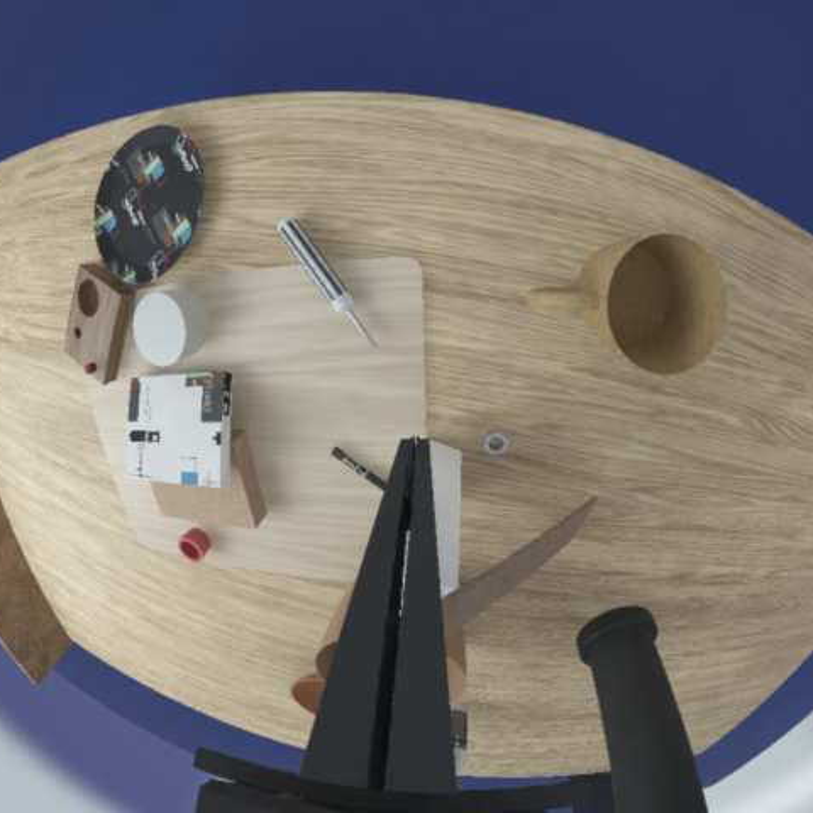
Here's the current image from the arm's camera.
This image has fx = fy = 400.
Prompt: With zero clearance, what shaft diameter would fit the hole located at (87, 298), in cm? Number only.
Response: 3

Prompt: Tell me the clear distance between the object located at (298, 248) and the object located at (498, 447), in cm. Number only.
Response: 10

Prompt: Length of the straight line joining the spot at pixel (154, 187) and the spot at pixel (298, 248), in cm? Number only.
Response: 15

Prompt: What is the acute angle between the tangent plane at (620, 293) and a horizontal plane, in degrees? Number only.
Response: 0

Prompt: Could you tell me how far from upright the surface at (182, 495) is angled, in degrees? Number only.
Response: 90

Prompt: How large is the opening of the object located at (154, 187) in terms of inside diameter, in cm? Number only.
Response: 13

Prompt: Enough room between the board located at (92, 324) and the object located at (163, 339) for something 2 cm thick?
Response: yes

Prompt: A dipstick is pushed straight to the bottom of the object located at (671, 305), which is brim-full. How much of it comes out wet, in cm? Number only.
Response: 7

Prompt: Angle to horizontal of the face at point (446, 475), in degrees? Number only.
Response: 90

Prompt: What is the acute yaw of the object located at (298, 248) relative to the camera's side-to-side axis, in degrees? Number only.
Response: 54

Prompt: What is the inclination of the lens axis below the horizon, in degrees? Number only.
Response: 68

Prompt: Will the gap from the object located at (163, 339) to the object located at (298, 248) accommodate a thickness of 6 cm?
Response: yes

